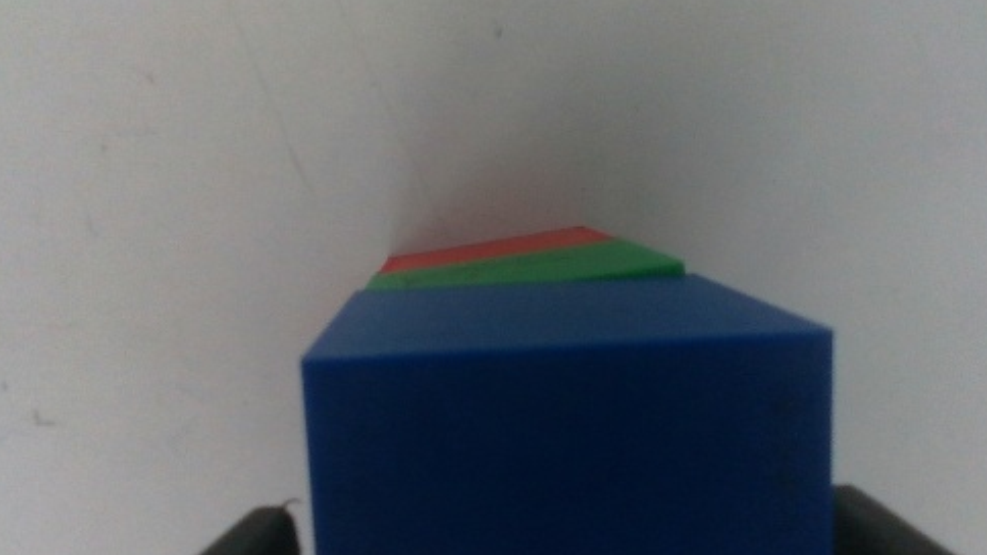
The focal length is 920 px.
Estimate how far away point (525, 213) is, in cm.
22.8
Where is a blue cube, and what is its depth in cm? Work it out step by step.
Pixel: (569, 492)
Endpoints: (308, 461), (828, 461)
Size in the image = 828 - 308 = 520 px
Actual size ~ 5.0 cm
Distance = focal length * actual size / size in the image = 920 * 5.0 / 520 = 8.8 cm
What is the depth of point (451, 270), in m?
0.185
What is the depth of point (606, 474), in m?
0.087
